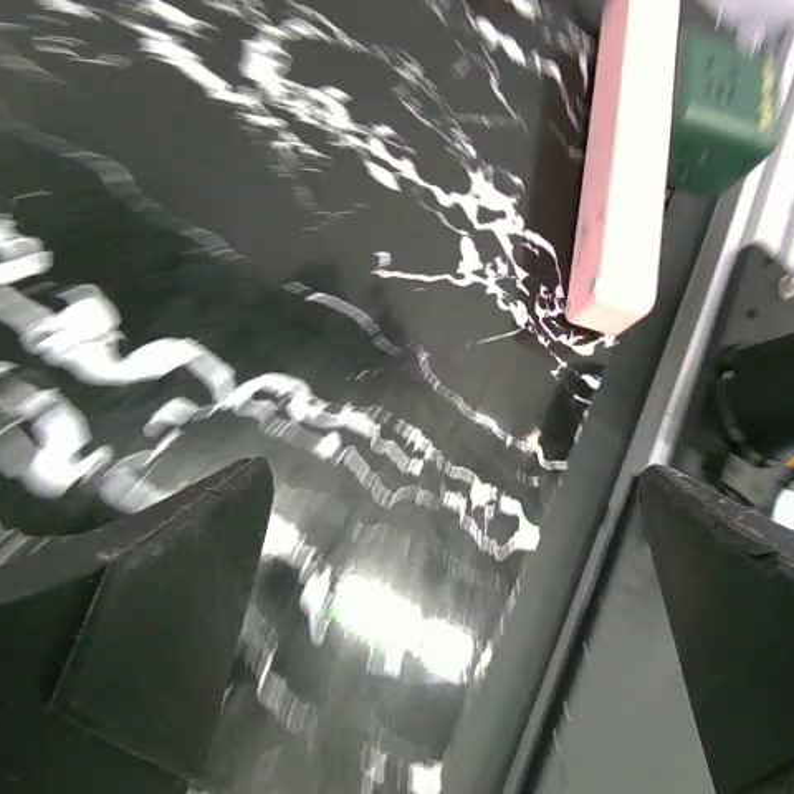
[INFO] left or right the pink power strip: right
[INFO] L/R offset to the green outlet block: 0.13 m right
